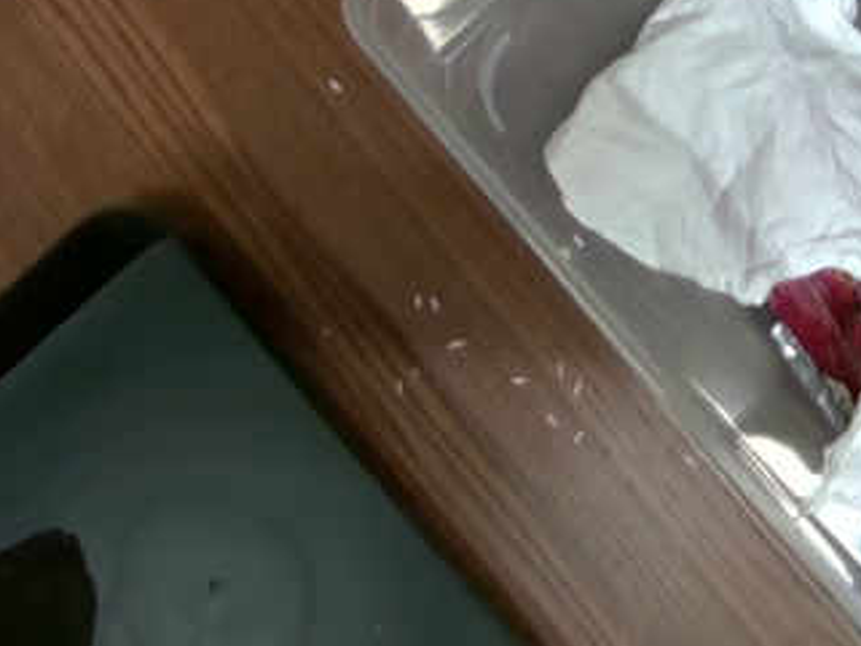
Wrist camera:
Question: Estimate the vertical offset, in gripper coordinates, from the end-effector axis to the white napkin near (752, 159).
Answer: 2.6 cm down

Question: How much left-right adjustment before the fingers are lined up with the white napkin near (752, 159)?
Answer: 8.3 cm right

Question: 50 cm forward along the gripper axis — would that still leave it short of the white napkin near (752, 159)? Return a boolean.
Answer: false

